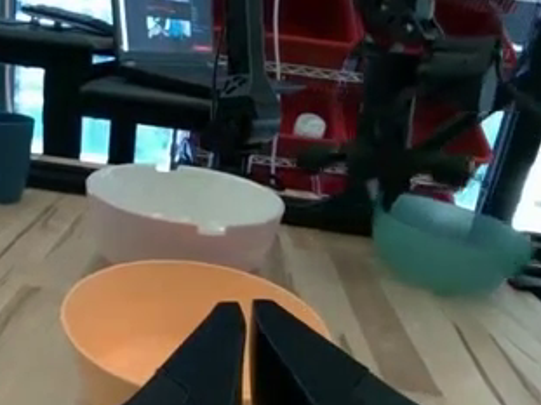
<question>Please report the distance between the lens and the spot at pixel (207, 334).</question>
<answer>approx. 3.4 inches</answer>
<question>Please report the distance between the lens and the spot at pixel (413, 348).</question>
<answer>approx. 20.2 inches</answer>
<question>Please report the distance between the lens and the spot at pixel (87, 65).</question>
<answer>approx. 42.4 inches</answer>
<question>Please report the distance between the lens and the spot at pixel (146, 75).</question>
<answer>approx. 44.6 inches</answer>
<question>Please report the distance between the lens and the spot at pixel (44, 92).</question>
<answer>approx. 42.2 inches</answer>
<question>Please report the distance between the lens and the spot at pixel (160, 13).</question>
<answer>approx. 50.1 inches</answer>
<question>How far would I have to move to get from the spot at pixel (160, 13) to the spot at pixel (413, 348) in a straight line?</question>
<answer>approx. 39.9 inches</answer>
